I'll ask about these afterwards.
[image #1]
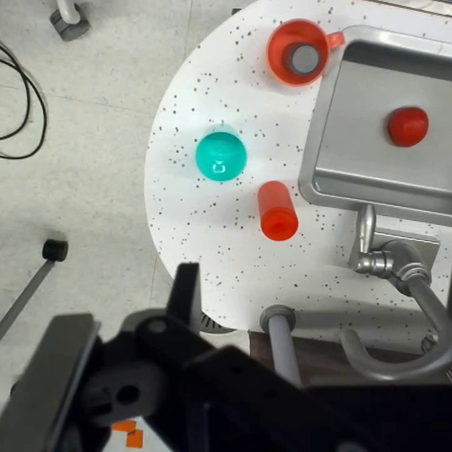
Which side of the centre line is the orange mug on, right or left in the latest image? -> right
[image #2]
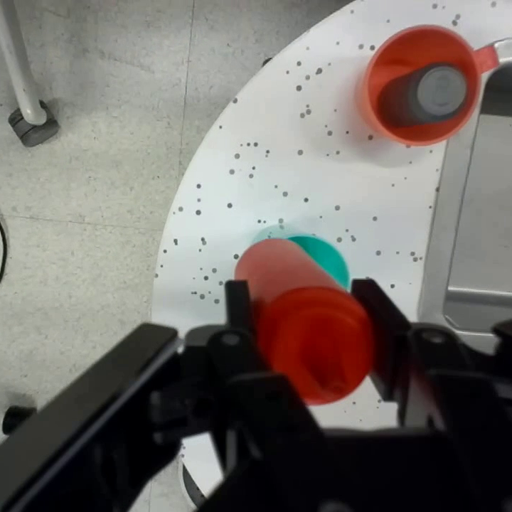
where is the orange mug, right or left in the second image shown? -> right
